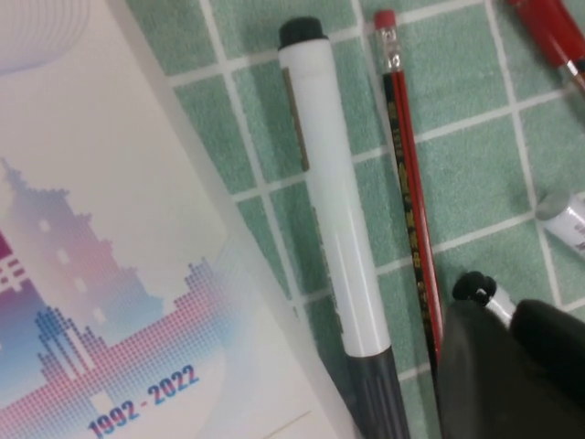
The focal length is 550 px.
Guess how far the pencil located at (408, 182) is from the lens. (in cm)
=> 17.6 cm
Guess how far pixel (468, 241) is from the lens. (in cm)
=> 18.6 cm
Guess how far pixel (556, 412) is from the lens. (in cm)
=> 7.0 cm
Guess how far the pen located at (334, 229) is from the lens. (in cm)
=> 16.6 cm
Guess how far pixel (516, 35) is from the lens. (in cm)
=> 18.6 cm
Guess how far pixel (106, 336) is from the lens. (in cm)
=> 14.6 cm
